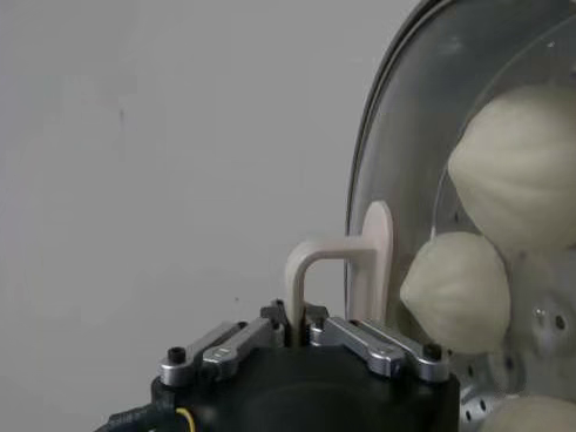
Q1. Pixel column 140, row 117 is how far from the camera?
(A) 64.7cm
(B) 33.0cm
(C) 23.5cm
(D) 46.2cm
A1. D

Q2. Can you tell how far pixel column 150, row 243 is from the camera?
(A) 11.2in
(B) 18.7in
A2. B

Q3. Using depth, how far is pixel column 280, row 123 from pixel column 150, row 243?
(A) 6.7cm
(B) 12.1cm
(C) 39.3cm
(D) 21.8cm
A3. D

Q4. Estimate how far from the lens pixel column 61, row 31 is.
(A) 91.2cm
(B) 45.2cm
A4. B

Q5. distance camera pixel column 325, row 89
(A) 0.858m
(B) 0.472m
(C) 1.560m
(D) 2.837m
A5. B

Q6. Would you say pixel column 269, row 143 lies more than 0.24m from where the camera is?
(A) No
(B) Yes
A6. B

